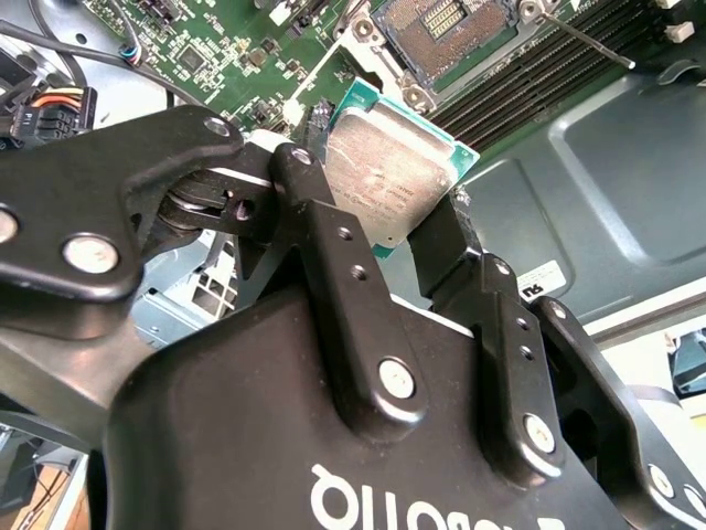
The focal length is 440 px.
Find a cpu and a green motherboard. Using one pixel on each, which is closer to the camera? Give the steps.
Cpu: at (388, 178), depth ≈ 14.5 cm
Green motherboard: at (211, 56), depth ≈ 23.8 cm
Compare the depths: 14.5 < 23.8
Closer to the camera: cpu
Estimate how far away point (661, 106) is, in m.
0.219
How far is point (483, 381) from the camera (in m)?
0.088
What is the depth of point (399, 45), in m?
0.228
